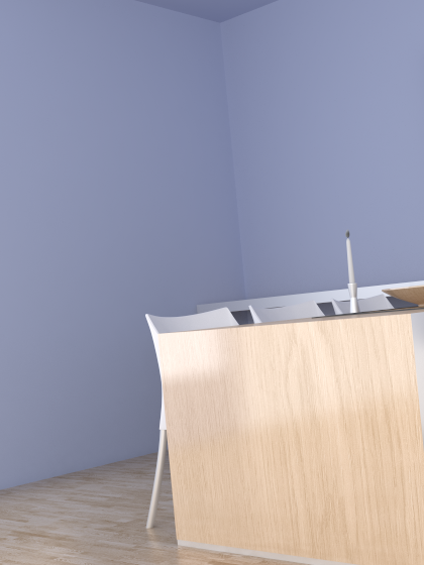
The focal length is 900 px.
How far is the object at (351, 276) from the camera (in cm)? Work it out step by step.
Edge pixels: (346, 232), (355, 313)
Real size ~ 33.7 cm
Size in the image = sqrt((355 - 346)**2 + (313 - 232)**2) = 81 px
Distance from the camera = focal length * real size / size in the image = 900 * 33.7 / 81 = 374.4 cm
